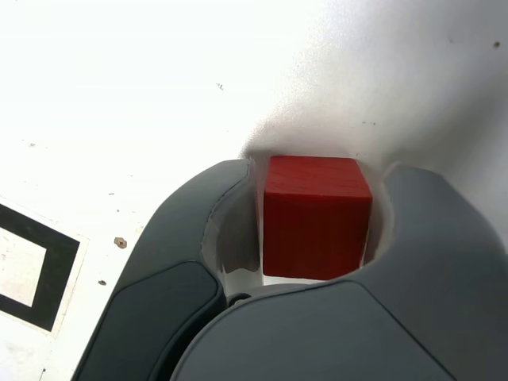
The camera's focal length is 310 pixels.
<question>What's the actual width across the red cube? (in centimeters) Format: JSON</question>
<answer>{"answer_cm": 3.9}</answer>
<question>Report the longest visible dimension of the red cube. (in centimeters) Format: JSON</question>
<answer>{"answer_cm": 5.5}</answer>
<question>the depth at the red cube? (in centimeters) Format: JSON</question>
<answer>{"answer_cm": 11.2}</answer>
